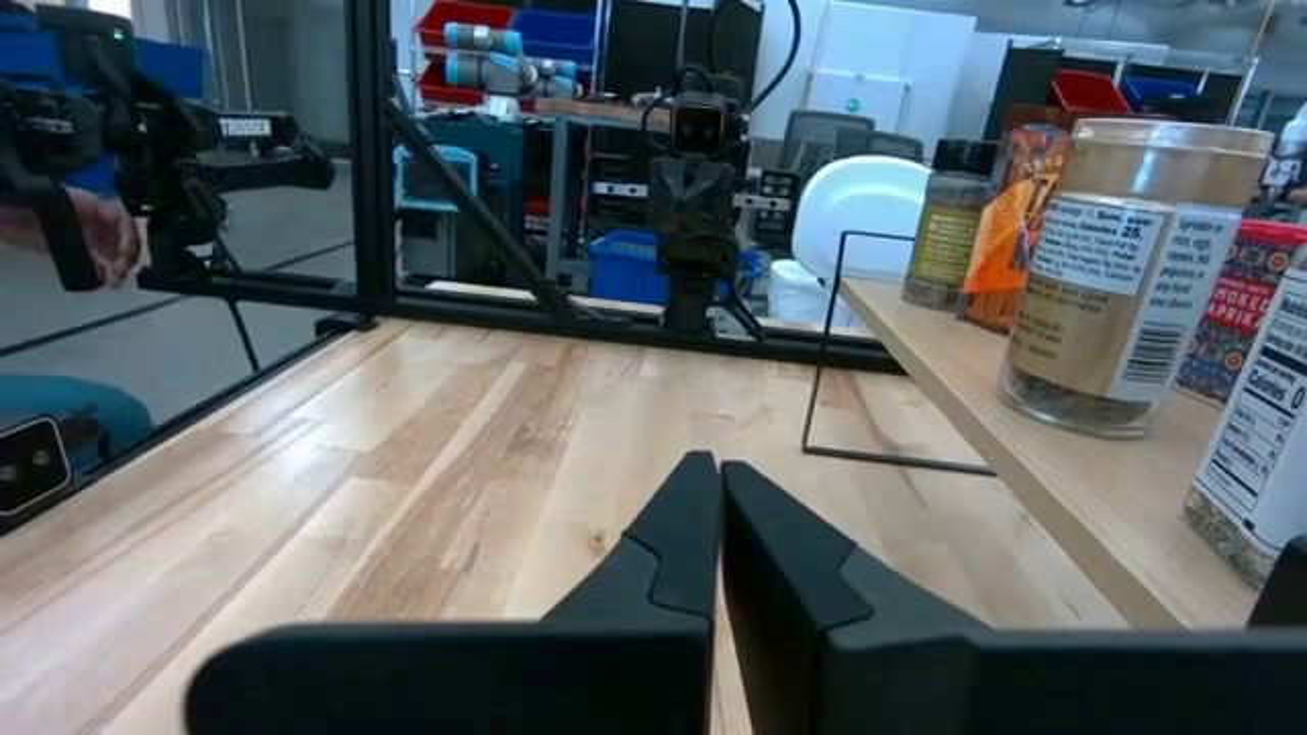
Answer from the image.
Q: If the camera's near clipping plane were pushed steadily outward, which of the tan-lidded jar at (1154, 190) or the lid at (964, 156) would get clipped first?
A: the tan-lidded jar
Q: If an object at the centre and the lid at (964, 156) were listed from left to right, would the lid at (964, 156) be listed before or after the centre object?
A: after
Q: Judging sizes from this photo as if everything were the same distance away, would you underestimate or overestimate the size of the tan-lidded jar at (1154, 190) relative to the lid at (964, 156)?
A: overestimate
